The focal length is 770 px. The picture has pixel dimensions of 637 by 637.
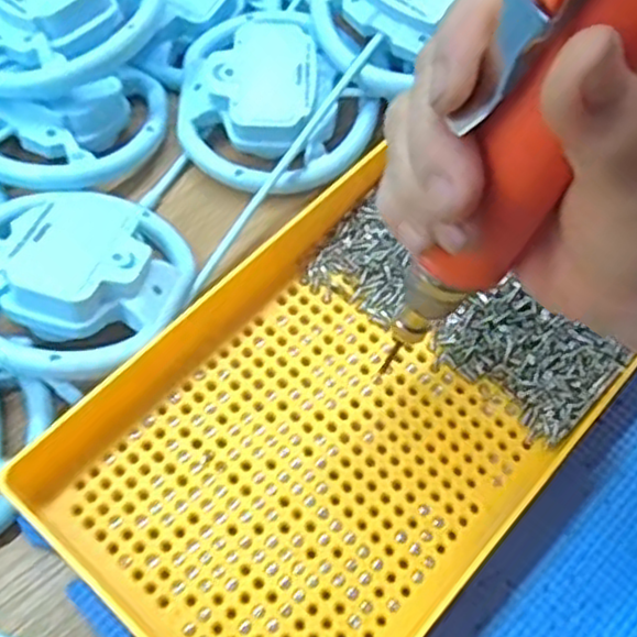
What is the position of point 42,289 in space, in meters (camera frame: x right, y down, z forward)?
(-0.110, -0.011, 0.310)

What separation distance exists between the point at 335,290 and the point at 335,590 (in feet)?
0.415

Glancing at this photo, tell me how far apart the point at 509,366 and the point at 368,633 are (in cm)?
11.9

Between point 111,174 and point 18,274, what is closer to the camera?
point 18,274

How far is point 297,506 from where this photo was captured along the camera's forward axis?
0.979ft

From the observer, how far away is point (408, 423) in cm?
31.4

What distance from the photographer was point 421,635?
280 mm

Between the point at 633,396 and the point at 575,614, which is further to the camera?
the point at 633,396

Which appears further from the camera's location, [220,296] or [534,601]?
[220,296]

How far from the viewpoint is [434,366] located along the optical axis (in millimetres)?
325

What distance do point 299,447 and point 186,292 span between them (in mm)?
89

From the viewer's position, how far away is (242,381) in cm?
32.3

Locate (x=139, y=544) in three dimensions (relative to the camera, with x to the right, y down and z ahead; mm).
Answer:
(-68, 85, 293)

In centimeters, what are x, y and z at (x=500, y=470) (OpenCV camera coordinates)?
(7.3, 6.1, 30.6)

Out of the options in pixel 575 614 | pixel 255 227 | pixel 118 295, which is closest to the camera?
pixel 575 614

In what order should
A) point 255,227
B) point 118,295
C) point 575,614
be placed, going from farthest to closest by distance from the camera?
point 255,227, point 118,295, point 575,614

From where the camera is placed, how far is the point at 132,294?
1.069ft

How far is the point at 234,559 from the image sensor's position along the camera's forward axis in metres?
0.290

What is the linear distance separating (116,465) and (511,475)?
15.7 centimetres

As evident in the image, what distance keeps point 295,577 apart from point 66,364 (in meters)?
0.123

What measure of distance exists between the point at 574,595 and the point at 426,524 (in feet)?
0.209

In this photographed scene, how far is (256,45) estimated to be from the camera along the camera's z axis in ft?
1.264

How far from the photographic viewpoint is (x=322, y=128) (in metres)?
0.380
